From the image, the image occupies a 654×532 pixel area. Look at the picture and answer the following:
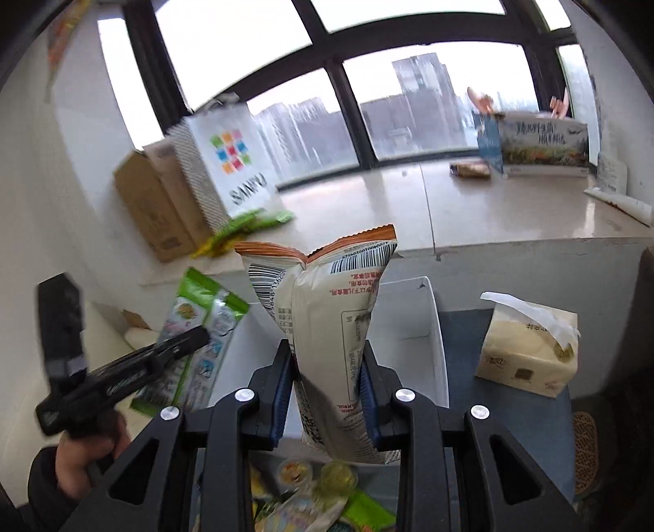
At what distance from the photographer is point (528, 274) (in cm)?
29.2

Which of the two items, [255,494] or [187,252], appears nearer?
[255,494]

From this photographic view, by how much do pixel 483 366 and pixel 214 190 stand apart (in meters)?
0.781

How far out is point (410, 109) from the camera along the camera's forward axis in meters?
0.646

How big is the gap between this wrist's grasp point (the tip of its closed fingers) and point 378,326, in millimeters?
254

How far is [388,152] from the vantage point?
2.541 ft

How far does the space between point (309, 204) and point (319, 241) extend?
0.849 ft

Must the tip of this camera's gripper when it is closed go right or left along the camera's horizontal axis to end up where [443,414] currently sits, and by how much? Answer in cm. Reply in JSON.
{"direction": "right", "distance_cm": 3.8}

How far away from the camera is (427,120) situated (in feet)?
2.140

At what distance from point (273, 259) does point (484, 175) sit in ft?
1.982

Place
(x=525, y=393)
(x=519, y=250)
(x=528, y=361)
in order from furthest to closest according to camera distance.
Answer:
(x=519, y=250) > (x=525, y=393) > (x=528, y=361)

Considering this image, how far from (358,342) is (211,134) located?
80.7 centimetres

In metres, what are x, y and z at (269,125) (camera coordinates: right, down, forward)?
(-0.203, -0.611, 0.822)

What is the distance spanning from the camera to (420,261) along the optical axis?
354mm

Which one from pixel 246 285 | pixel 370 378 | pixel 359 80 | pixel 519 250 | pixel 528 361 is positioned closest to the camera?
pixel 370 378

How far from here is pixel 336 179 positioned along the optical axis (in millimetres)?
834

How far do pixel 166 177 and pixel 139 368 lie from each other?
0.688 m

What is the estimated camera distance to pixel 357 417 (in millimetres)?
100

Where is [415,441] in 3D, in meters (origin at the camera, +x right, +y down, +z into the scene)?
(0.025, 0.042, 0.054)

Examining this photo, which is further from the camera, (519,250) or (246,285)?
(246,285)

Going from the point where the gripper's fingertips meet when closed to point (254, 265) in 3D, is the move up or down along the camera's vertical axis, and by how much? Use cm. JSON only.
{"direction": "up", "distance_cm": 4.5}

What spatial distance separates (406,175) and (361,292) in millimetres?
665

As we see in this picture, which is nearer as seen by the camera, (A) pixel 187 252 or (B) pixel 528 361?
(B) pixel 528 361

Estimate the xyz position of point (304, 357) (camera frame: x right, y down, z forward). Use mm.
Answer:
(-7, 30, 98)

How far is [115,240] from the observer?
25.29 inches

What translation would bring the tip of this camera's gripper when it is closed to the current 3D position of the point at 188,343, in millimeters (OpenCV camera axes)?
(-126, 20, 77)

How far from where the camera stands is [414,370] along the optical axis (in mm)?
330
